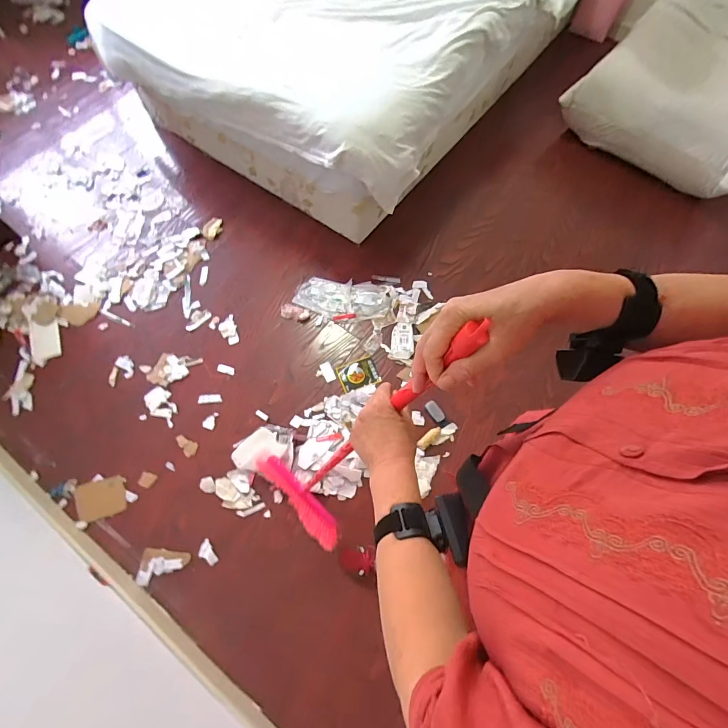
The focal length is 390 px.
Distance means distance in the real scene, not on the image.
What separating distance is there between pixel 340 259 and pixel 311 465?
2.699 feet

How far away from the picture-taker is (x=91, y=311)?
1.36 m

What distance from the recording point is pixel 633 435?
0.25 m

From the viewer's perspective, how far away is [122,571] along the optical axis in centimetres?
103.7

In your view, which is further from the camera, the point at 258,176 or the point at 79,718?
the point at 258,176

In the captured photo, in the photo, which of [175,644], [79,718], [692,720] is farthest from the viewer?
[175,644]

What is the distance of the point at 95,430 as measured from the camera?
1211 millimetres

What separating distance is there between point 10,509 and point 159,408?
43.8cm

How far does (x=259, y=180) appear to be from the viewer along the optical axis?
1.56 metres

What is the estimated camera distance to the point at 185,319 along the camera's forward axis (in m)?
1.37

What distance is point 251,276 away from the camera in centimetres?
147.3

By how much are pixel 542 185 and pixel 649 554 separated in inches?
66.93

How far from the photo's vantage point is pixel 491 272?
5.056 ft

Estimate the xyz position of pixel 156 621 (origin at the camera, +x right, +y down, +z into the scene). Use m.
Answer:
(-0.530, 0.656, 0.963)

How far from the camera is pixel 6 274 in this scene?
1397 mm

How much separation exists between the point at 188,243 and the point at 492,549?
1555 millimetres

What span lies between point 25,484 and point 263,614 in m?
0.78

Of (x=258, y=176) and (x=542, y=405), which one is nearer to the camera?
(x=542, y=405)

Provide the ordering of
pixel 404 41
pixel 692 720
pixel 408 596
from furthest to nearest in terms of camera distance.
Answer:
1. pixel 404 41
2. pixel 408 596
3. pixel 692 720

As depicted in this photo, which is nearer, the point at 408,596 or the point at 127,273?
the point at 408,596

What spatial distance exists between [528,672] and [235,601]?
1.06m

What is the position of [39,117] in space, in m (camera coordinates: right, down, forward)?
(-1.429, -1.081, 1.713)

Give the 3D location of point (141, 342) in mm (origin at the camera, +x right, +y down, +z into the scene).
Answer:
(-764, -73, 1322)
